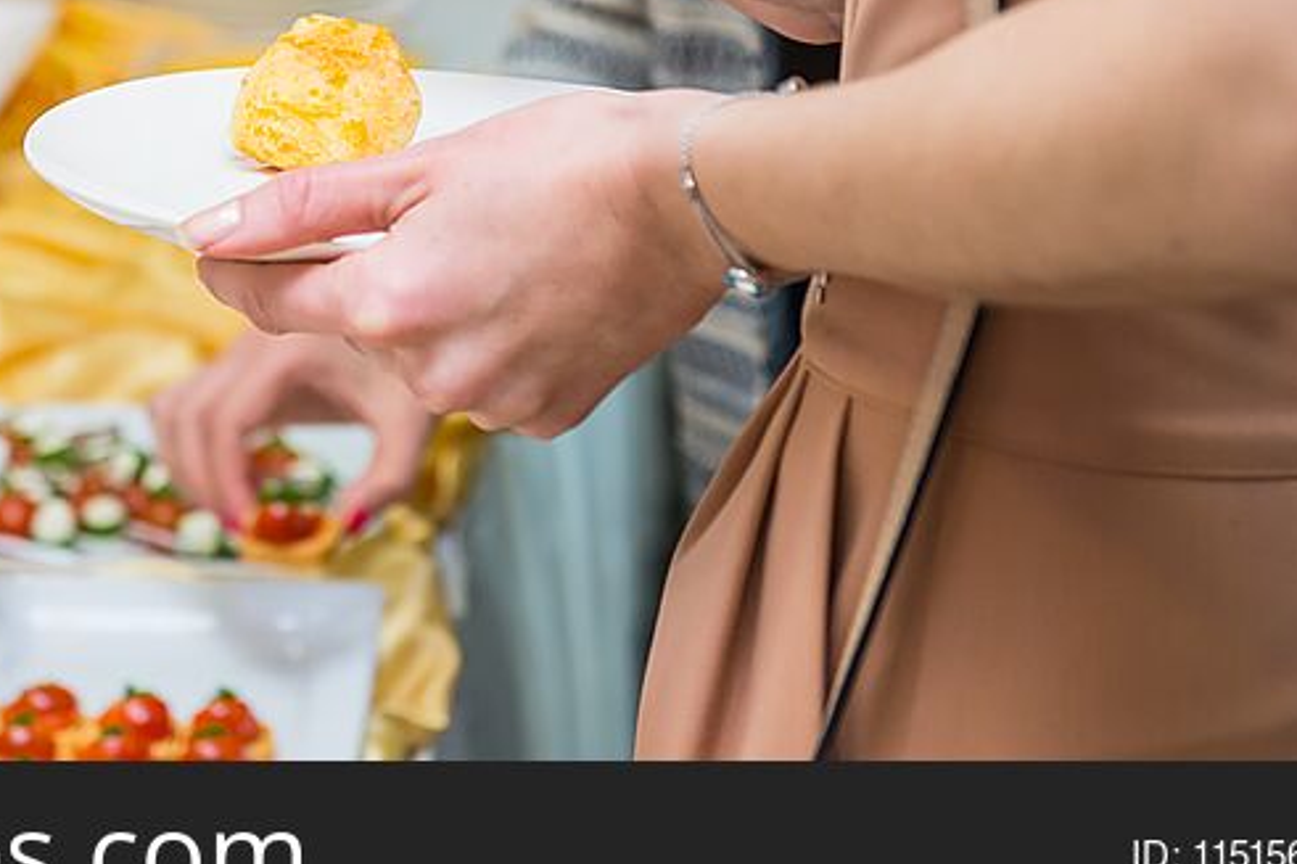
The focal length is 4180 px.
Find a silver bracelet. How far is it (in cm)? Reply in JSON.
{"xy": [735, 254], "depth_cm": 119.6}
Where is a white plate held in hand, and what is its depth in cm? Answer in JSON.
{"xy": [196, 157], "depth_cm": 136.7}
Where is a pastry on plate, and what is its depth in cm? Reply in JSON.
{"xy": [326, 96], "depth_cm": 140.9}
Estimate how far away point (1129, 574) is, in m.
1.22
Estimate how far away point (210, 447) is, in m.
2.05
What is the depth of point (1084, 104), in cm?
110.0
